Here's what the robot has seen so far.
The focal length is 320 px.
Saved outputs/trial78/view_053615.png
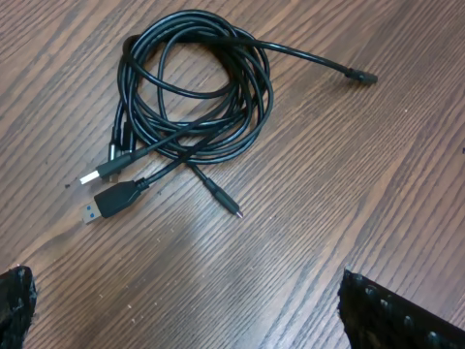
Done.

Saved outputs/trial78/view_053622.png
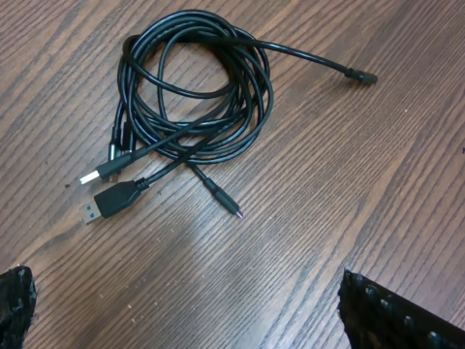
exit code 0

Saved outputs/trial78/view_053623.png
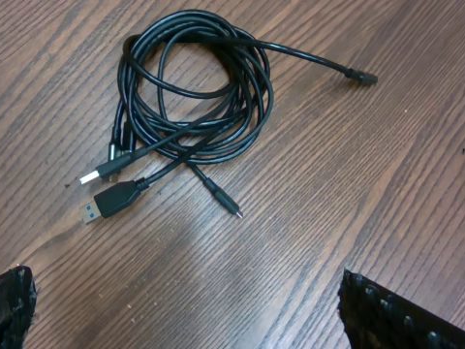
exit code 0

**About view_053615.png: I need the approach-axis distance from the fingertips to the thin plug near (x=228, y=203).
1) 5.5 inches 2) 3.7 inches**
1) 5.5 inches

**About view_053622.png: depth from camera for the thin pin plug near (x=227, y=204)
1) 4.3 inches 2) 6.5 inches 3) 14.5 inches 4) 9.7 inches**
4) 9.7 inches

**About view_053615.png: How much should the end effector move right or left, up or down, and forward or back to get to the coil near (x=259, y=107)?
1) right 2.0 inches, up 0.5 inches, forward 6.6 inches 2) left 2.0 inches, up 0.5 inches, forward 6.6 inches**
1) right 2.0 inches, up 0.5 inches, forward 6.6 inches

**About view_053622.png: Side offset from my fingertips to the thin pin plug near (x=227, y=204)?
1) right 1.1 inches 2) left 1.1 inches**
1) right 1.1 inches

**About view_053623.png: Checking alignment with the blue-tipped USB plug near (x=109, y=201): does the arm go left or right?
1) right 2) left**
2) left

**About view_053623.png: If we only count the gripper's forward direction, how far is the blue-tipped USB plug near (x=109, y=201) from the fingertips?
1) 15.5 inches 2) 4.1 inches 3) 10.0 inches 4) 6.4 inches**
2) 4.1 inches

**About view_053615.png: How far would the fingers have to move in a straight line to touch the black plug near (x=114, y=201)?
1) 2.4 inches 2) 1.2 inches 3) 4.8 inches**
3) 4.8 inches

